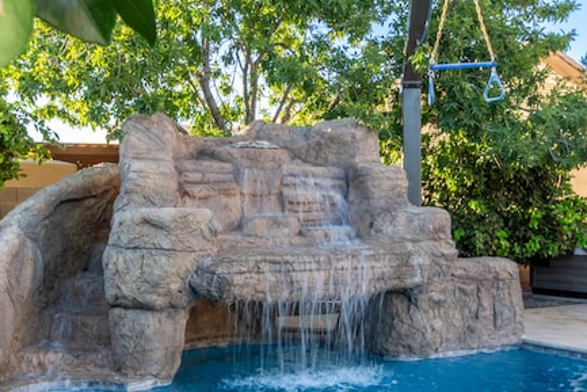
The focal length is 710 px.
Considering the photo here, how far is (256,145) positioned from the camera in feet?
31.0

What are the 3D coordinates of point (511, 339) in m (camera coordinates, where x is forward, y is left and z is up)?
(9.44, -2.89, -1.91)

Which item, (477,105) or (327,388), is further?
(477,105)

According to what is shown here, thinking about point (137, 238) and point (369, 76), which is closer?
point (137, 238)

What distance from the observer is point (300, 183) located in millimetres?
9239

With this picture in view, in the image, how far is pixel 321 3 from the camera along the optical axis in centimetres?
1076

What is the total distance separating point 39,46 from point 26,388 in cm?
575

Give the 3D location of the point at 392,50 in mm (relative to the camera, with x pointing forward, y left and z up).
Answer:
(11441, -1563, 2292)

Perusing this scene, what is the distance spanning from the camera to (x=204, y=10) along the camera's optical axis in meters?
10.4

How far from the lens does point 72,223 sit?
8769 mm

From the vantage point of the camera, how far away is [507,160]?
36.1 feet

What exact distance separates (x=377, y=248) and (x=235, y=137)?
9.56 ft

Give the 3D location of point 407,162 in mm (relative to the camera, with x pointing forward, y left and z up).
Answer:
(10446, -1656, 490)

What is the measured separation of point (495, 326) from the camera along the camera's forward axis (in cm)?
938

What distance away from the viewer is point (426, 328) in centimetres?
867

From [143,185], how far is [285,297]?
6.81 ft

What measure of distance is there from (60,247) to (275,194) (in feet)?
9.09

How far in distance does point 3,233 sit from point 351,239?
4.12 meters

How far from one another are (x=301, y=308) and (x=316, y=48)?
16.4 ft

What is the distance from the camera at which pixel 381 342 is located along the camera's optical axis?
8816 millimetres

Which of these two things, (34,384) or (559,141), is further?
(559,141)
